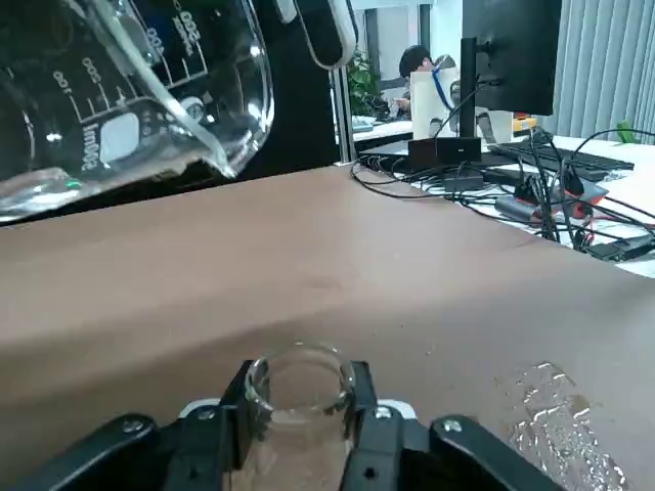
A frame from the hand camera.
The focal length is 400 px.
- Work out whether the point at (x=635, y=342) or the table @ (x=564, y=429) is the more distant one.
= point at (x=635, y=342)
- How far is the point at (x=145, y=209) from where the picture was taken, in centimeters? Number only.
= 109.9
